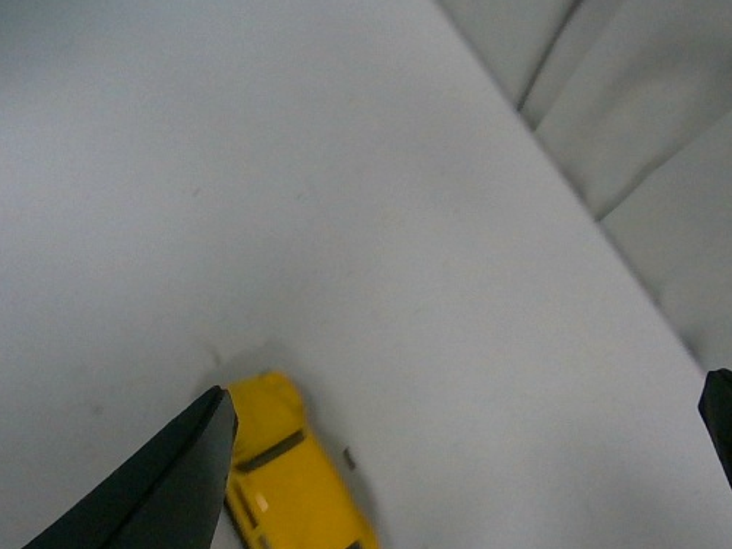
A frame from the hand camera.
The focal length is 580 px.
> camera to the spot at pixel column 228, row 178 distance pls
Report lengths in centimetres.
About 34.1 cm.
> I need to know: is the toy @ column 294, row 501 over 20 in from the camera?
No.
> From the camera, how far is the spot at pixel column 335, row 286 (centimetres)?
About 32.4 cm.
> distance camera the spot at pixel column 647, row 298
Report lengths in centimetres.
About 37.4 cm.
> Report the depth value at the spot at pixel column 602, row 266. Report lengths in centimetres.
About 37.9 cm.
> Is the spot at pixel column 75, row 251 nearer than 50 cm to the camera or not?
Yes.
